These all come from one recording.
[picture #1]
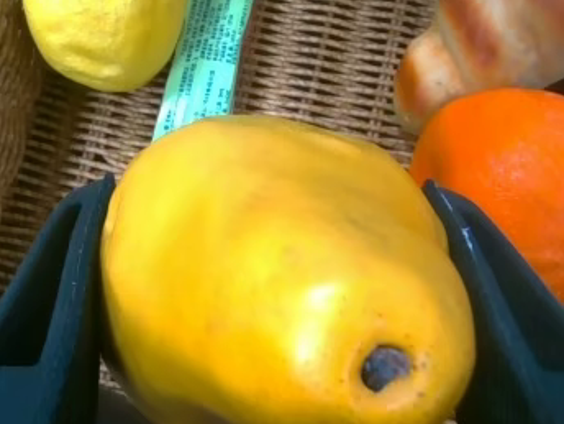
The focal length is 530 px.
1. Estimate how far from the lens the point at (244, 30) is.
~214 mm
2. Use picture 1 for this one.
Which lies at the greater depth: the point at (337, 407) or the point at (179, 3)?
the point at (179, 3)
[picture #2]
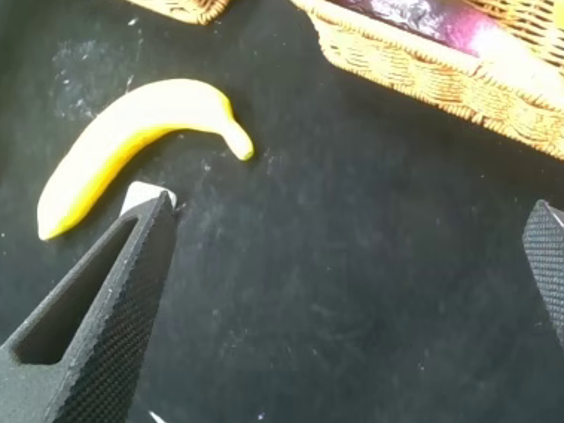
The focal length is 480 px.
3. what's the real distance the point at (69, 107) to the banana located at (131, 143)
~105 mm
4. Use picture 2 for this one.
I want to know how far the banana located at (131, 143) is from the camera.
~371 mm
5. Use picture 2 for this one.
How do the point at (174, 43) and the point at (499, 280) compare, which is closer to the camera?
the point at (499, 280)
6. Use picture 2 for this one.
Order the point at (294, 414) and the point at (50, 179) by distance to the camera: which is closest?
the point at (294, 414)
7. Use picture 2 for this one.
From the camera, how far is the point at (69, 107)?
~437 mm
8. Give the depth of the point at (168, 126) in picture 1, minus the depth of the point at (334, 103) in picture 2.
-126 mm
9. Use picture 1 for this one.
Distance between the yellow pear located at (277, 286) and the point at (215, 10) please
~170 mm
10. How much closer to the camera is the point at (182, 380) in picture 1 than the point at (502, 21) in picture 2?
208 mm
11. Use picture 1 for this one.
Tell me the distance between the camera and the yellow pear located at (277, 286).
~72 mm
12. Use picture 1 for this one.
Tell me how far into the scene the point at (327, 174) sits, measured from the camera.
~92 mm
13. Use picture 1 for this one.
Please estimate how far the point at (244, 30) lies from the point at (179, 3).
~31 mm
